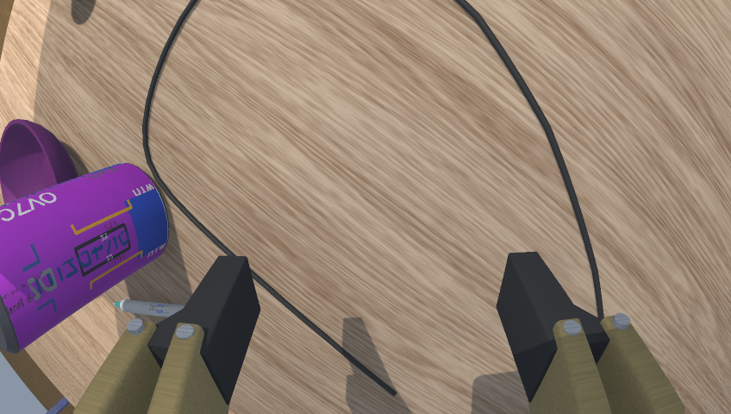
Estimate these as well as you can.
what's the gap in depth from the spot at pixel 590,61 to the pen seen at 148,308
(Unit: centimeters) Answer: 9.8
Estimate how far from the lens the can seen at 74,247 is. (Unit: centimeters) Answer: 13.5
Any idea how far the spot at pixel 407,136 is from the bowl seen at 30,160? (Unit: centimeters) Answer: 30.1
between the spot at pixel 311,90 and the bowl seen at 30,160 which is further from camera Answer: bowl seen at 30,160
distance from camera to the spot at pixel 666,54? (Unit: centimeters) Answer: 11.5
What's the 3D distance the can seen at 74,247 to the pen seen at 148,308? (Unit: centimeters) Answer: 10.7
